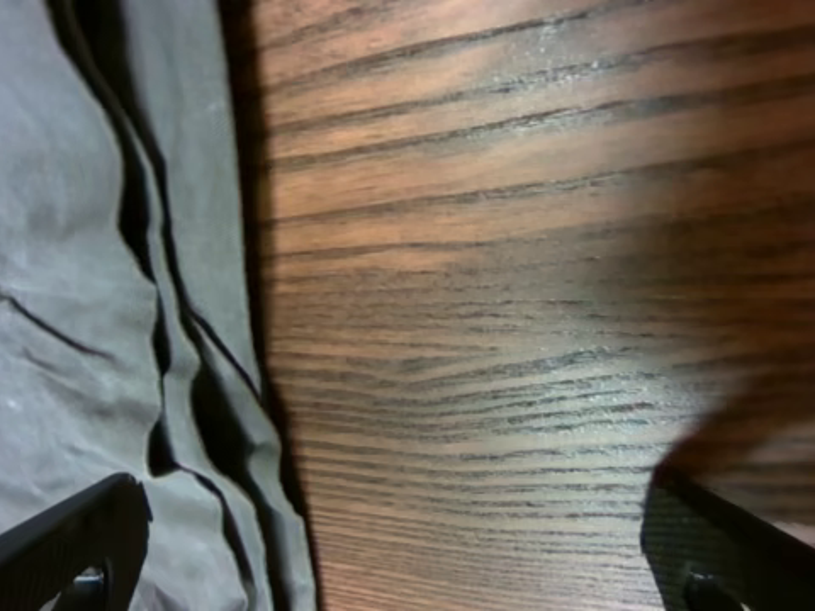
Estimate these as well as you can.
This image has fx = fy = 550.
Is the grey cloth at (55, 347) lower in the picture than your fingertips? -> No.
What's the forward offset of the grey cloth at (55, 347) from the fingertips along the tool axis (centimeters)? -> 4.6cm.
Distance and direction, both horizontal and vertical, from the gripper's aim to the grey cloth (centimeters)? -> Left: 8.4cm and up: 0.5cm.
